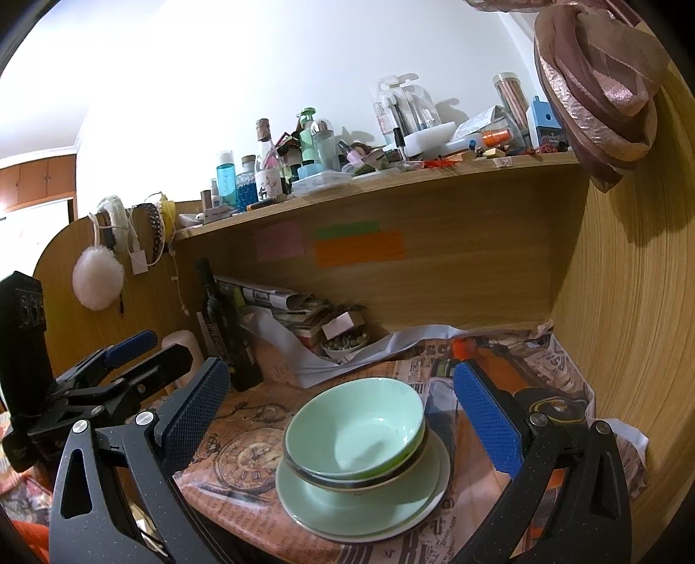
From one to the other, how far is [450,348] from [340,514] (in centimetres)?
42.5

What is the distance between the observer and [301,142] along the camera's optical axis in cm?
49.3

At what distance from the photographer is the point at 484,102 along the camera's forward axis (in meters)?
0.395

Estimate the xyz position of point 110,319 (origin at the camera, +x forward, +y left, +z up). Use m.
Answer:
(0.383, 0.455, -0.063)

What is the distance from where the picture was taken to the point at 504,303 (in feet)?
1.612

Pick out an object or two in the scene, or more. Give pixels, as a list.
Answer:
- wooden side panel (630, 304)

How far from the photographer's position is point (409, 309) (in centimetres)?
58.3

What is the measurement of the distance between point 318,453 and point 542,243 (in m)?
0.537

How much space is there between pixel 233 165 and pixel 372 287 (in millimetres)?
434

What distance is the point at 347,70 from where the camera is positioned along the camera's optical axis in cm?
47.2

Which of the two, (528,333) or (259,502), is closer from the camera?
(259,502)

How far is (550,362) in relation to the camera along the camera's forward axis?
38.0 cm

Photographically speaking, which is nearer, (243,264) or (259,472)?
(259,472)

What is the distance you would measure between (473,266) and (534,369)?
244mm

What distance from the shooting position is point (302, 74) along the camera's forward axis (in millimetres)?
510

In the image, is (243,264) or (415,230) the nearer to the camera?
(415,230)

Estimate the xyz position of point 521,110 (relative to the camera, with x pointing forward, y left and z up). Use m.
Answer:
(0.308, -0.313, 0.306)

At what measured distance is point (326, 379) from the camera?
51.4 centimetres
